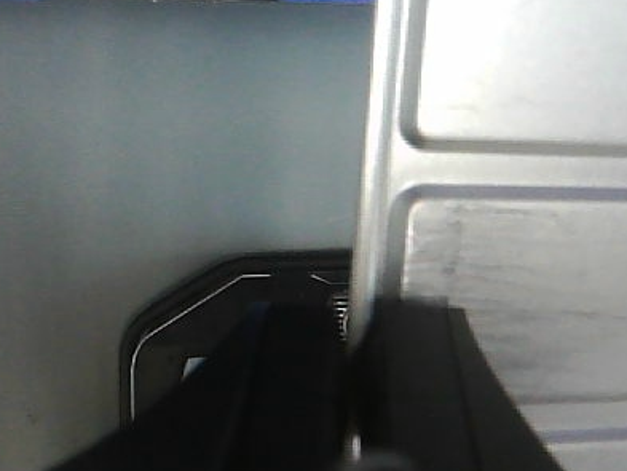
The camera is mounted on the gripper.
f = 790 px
Estimate how far from the lens point 299,232 is. Roughly is fine. Reply in plain English.

I'd say 1013mm.

Which is the more faraway one, point 508,238 or point 90,117? Reply in plain English.

Point 90,117 is further away.

Which of point 466,455 or point 619,269 is the shorter distance from the camera? Reply in plain English.

Going with point 466,455.

